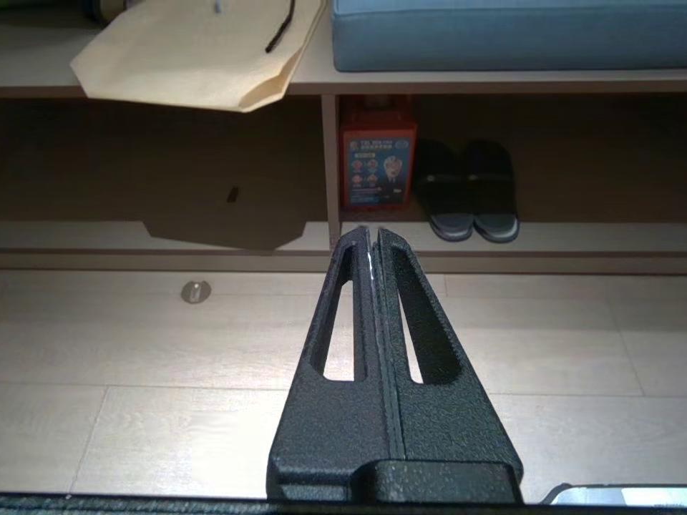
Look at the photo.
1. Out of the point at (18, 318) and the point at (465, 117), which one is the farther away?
the point at (465, 117)
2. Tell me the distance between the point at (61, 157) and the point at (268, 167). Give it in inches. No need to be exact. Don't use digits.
nineteen inches
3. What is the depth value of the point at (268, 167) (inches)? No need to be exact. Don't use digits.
forty inches
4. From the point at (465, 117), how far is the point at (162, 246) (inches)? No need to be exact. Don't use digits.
twenty-nine inches
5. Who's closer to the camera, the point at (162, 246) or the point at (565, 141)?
the point at (162, 246)
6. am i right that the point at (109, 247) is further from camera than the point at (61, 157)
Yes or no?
no
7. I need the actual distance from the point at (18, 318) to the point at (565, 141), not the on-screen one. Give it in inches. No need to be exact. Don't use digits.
forty-seven inches
